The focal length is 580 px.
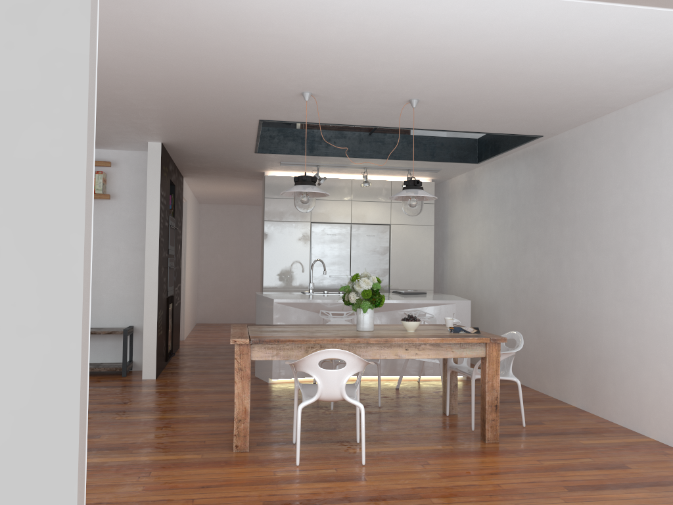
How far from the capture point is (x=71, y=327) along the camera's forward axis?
6.05 feet

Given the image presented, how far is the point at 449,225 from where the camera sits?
330 inches

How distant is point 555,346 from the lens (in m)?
5.54

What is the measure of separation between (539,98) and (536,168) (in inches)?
64.8

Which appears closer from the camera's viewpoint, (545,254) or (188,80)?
(188,80)

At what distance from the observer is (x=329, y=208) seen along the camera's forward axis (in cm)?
802

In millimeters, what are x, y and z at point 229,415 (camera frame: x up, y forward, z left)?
(-1312, 4701, 867)

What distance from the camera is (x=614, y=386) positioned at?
4.66 meters

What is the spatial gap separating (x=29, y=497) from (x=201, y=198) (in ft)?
32.3

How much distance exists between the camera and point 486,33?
10.5 feet

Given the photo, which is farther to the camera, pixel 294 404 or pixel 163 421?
pixel 163 421

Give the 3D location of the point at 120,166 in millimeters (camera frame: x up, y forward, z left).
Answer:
(979, 6651, 2464)

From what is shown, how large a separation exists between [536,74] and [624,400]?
8.50 ft

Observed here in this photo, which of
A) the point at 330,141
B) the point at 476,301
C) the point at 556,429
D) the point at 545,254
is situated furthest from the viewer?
the point at 476,301

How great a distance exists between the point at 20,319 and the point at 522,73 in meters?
3.32

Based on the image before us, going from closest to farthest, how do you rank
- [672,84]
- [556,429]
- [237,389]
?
1. [237,389]
2. [672,84]
3. [556,429]

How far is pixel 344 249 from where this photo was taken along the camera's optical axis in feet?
26.4

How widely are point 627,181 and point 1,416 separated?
4.43 m

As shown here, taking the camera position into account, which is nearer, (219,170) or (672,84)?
(672,84)

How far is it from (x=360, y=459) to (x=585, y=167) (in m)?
3.23

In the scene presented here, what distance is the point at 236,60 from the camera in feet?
12.1

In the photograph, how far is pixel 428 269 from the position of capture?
824cm

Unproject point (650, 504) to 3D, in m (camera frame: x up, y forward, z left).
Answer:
(-1.31, 3.02, -1.63)
